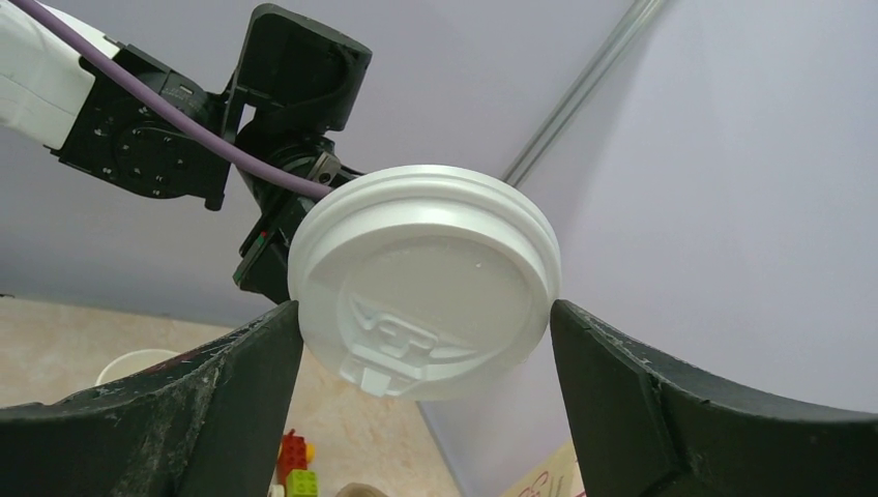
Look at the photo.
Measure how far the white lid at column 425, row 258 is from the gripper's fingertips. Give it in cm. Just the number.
3.0

